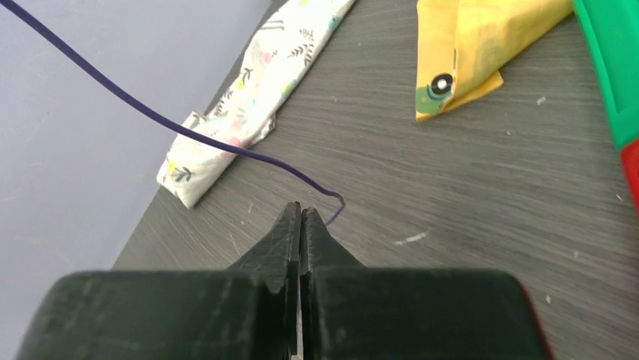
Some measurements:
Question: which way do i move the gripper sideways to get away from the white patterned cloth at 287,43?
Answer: Right

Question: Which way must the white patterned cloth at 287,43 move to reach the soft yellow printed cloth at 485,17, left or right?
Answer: Right

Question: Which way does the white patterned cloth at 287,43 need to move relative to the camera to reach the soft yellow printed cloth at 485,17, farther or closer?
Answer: Closer

